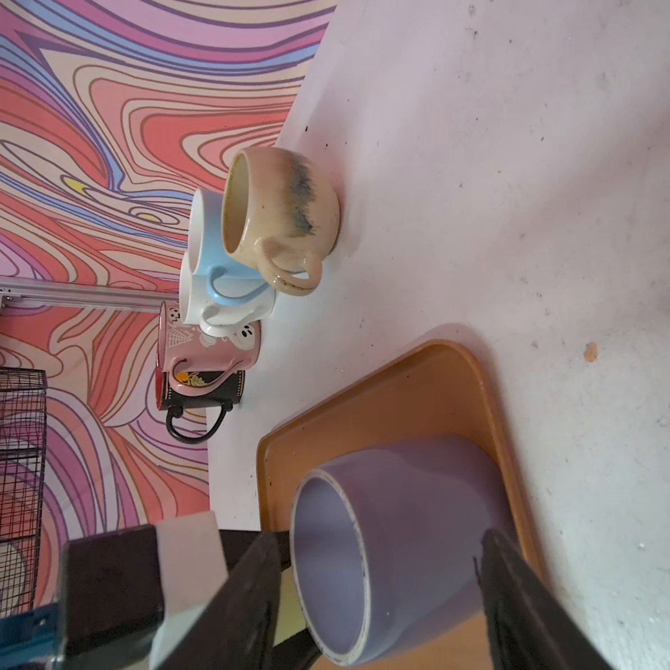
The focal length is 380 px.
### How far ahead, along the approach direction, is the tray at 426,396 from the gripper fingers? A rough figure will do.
Along the gripper's pointing direction, the tray at 426,396 lies ahead of the fingertips by 14 cm.

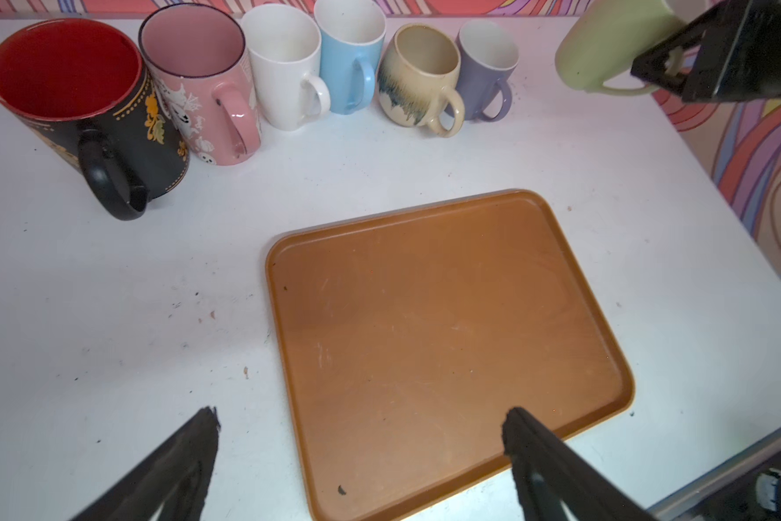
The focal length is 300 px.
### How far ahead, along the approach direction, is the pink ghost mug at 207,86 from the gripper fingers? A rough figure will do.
Along the gripper's pointing direction, the pink ghost mug at 207,86 lies ahead of the fingertips by 22 cm.

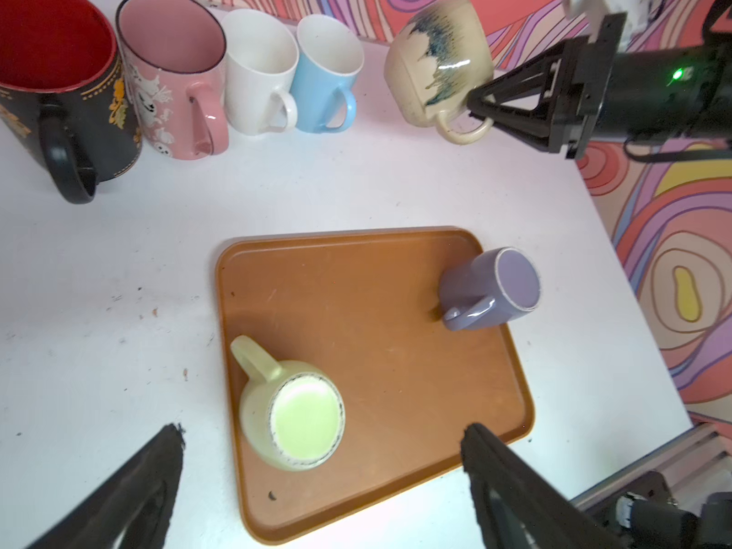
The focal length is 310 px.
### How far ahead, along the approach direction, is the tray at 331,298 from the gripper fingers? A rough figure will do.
Along the gripper's pointing direction, the tray at 331,298 lies ahead of the fingertips by 25 cm.

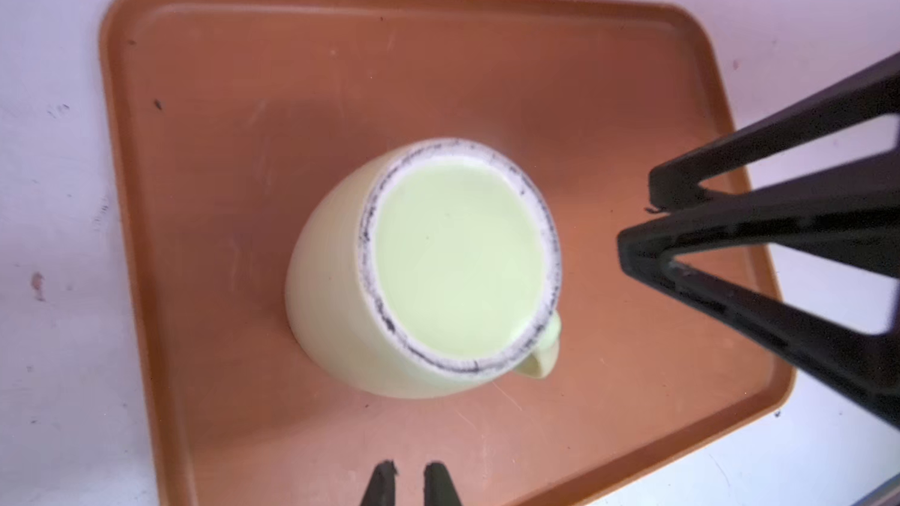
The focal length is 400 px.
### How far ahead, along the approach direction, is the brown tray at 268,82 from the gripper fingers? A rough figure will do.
Along the gripper's pointing direction, the brown tray at 268,82 lies ahead of the fingertips by 15 cm.

